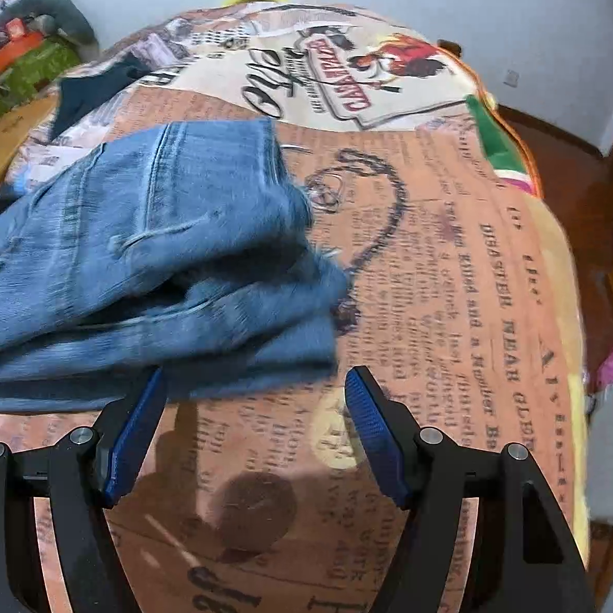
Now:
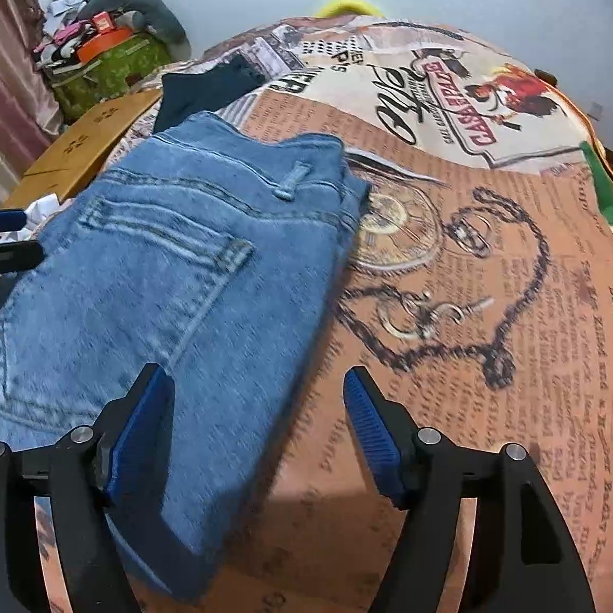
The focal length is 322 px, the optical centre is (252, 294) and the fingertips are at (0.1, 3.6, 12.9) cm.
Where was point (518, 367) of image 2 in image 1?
[365, 312]
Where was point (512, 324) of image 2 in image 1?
[360, 271]
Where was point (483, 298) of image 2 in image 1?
[328, 250]
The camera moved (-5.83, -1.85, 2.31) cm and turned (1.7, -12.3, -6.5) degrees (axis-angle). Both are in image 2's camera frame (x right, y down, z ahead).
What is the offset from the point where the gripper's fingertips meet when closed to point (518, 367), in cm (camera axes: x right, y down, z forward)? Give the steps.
Same point in image 1: (365, 312)
Lens distortion: too large to triangulate
Depth by eye ≈ 13.9 cm
Right of the camera ≈ 15.9 cm
Down from the camera ≈ 4.4 cm
From the fingertips = (right, down, depth) − fingertips = (15.9, 4.4, 13.9) − (0.1, 3.6, 12.9) = (15.8, 0.8, 1.0) cm
Between the fingers? no
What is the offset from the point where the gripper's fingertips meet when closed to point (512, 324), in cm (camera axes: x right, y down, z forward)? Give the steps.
Same point in image 1: (360, 271)
Lens distortion: too large to triangulate
Depth by eye ≈ 15.8 cm
Right of the camera ≈ 16.9 cm
Down from the camera ≈ 2.0 cm
From the fingertips = (right, down, depth) − fingertips = (16.9, 2.0, 15.8) − (0.1, 3.6, 12.9) = (16.8, -1.6, 2.9) cm
Between the fingers? no
